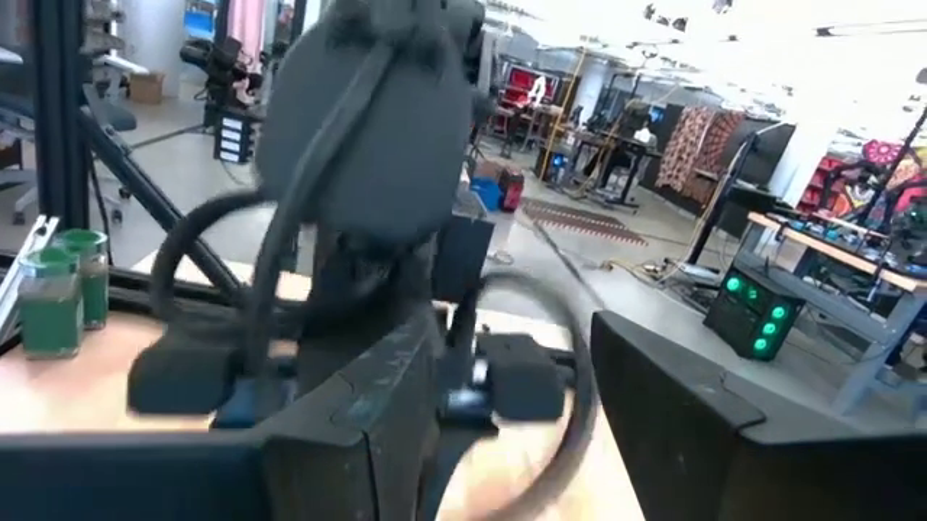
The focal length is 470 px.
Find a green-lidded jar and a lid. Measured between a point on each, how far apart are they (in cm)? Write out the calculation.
Green-lidded jar: at (49, 284), depth ≈ 44.7 cm
Lid: at (81, 240), depth ≈ 50.5 cm
Offset in the image plane ≈ 4.7 cm
Depth offset = 50.5 − 44.7 = 5.8 cm
Straight-line distance = √(offset in the image plane² + depth offset²) = √(4.7² + 5.8²) = 7.5 cm
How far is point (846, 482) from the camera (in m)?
0.043
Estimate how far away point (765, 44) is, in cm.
453.3
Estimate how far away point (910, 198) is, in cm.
289.5
